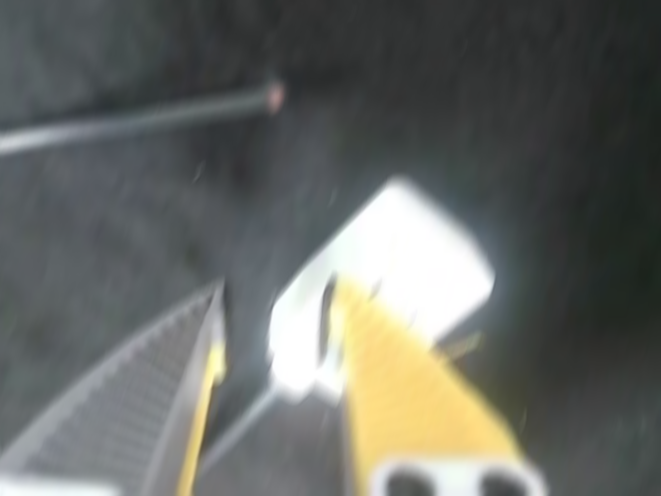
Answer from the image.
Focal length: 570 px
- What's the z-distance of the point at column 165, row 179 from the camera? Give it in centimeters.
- Roughly 13.8 cm from the viewpoint.
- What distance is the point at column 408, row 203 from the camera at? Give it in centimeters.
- 13.9 cm from the camera.
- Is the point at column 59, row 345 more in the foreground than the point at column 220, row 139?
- No
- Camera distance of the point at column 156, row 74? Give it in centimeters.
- It's about 12.6 cm away.
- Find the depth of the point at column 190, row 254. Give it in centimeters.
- It's about 14.7 cm away.
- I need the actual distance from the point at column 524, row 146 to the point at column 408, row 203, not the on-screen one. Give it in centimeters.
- They're about 3.2 cm apart.
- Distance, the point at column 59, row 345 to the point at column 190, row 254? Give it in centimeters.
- About 4.6 cm apart.
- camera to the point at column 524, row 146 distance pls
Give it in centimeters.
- 14.2 cm.
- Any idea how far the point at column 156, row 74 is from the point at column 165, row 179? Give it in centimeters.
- approx 2.5 cm
